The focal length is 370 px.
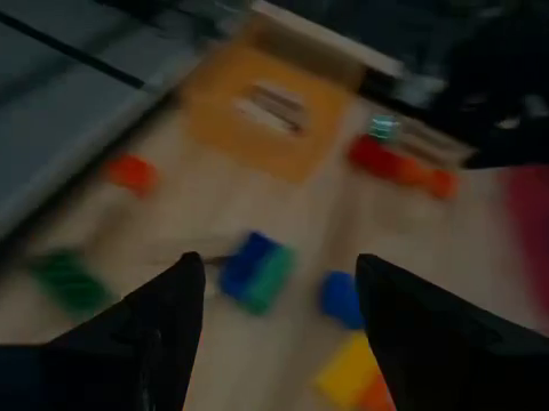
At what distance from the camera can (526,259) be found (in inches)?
19.45

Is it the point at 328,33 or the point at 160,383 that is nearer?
the point at 160,383

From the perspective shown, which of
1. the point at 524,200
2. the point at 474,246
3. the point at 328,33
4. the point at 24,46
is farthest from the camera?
the point at 24,46

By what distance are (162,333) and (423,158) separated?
56.7 centimetres

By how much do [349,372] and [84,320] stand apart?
219 mm

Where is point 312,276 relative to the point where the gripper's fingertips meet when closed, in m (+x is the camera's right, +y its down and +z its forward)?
(0.035, 0.053, 0.273)

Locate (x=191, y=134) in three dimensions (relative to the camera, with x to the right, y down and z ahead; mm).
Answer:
(-103, -88, 454)

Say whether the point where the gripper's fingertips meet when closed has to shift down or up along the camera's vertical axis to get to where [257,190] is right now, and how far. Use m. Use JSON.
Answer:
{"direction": "up", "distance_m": 0.038}

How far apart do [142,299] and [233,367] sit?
260mm

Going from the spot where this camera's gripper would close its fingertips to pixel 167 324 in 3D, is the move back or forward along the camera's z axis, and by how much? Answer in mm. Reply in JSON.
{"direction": "back", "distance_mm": 42}

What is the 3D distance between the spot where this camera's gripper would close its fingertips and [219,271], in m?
0.25

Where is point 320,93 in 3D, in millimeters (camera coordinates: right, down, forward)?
(73, -180, 599)

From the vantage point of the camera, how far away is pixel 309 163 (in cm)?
44.2

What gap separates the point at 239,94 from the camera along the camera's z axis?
0.54 m

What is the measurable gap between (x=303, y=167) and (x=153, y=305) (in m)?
0.38

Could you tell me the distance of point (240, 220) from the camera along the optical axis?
40.0 centimetres

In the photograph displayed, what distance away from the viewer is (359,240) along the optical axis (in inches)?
17.08

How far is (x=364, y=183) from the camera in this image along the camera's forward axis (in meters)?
0.50

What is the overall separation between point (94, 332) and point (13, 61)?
2.07 m

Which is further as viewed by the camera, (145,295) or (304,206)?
(304,206)

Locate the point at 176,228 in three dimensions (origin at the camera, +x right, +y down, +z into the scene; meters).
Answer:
(-0.100, 0.024, 0.370)

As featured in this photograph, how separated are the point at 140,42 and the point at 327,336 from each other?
2.08m

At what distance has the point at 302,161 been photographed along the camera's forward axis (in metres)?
0.43

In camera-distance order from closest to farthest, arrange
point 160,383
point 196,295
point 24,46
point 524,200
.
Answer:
point 160,383
point 196,295
point 524,200
point 24,46

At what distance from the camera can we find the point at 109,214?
0.33 m

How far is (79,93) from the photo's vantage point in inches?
63.39
